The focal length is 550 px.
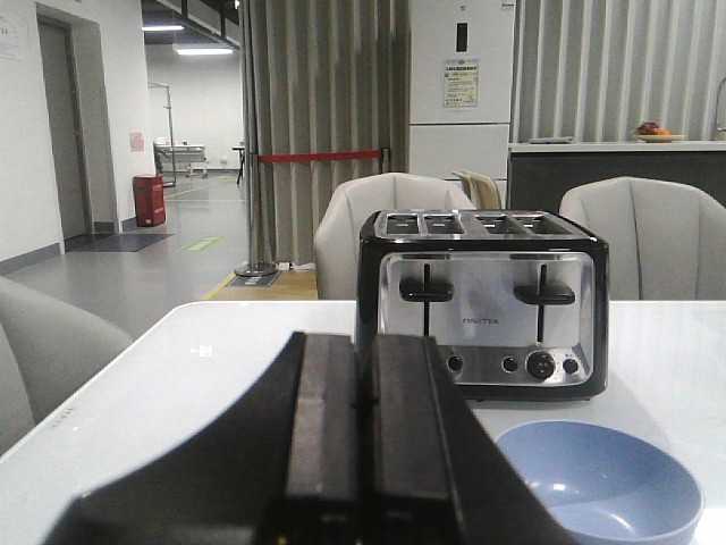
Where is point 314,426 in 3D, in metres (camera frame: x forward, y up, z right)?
(0.083, -0.026, -0.007)

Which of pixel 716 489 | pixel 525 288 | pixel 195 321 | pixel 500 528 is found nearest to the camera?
pixel 500 528

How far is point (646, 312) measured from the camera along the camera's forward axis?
0.882m

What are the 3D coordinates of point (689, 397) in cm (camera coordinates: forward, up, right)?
(60.0, -16.1, 34.8)

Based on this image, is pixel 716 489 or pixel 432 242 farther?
pixel 432 242

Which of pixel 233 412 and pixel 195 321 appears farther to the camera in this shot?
pixel 195 321

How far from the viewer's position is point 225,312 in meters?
0.903

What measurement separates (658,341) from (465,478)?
2.618 feet

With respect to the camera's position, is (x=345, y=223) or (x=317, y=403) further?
(x=345, y=223)

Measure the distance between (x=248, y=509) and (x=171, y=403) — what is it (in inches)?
22.89

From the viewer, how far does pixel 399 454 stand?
76mm

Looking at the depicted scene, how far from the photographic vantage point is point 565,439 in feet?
1.437

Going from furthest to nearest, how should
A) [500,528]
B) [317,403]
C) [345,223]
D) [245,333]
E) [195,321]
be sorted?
1. [345,223]
2. [195,321]
3. [245,333]
4. [317,403]
5. [500,528]

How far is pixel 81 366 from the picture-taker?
73.1cm

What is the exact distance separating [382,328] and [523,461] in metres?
0.198

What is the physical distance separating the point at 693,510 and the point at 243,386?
448 mm

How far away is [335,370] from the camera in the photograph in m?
0.098

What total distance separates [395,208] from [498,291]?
3.463ft

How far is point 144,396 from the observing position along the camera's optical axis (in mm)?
612

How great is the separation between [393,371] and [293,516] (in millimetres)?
33

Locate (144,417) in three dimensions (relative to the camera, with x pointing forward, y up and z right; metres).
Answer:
(0.566, -0.172, -0.222)

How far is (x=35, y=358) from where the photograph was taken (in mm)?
695

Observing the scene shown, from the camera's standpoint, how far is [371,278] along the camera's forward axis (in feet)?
1.897
